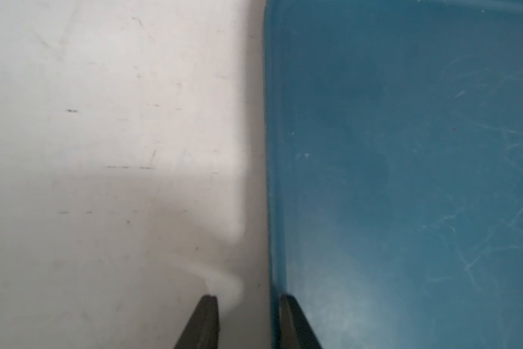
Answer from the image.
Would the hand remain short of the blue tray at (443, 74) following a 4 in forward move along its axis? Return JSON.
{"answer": false}

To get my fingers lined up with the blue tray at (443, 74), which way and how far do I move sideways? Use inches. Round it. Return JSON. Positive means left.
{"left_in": -4}

